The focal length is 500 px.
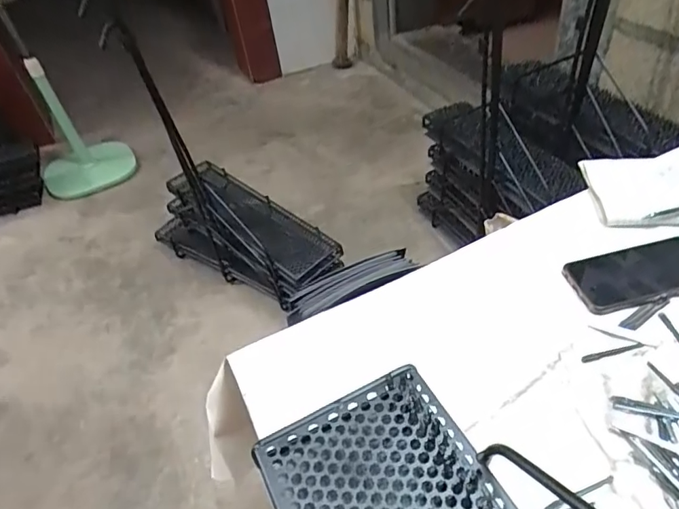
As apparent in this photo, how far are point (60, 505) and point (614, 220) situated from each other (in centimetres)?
118.1

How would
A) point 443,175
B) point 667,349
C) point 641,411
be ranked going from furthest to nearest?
1. point 443,175
2. point 667,349
3. point 641,411

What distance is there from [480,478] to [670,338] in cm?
29.7

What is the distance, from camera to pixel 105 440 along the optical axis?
1169mm

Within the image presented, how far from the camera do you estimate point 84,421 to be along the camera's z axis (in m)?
1.210

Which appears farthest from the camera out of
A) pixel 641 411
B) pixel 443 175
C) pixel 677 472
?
pixel 443 175

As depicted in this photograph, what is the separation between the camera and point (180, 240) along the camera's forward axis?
4.969 ft

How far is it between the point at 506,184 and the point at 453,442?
1.015 m

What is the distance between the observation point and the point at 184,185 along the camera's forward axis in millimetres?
1390

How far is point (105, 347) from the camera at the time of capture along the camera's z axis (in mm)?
1331

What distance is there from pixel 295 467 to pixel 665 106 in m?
1.321

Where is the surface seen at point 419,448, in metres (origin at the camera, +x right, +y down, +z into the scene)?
(0.060, 0.145, 0.372)

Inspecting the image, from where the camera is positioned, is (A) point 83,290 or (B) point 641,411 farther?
(A) point 83,290

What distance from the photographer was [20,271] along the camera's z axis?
1.494 m

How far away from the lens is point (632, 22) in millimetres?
1251

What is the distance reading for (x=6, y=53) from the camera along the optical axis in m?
1.508

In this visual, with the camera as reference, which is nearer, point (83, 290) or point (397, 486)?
point (397, 486)

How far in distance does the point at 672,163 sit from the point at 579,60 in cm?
61.2

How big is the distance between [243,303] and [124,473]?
48.3 centimetres

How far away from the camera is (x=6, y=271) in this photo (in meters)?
1.507

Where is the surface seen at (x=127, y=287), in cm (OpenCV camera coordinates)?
(-57.2, 8.9, 142.5)

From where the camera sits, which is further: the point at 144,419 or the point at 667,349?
the point at 144,419

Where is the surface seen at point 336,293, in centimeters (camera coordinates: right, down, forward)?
(-0.2, 4.5, 58.4)
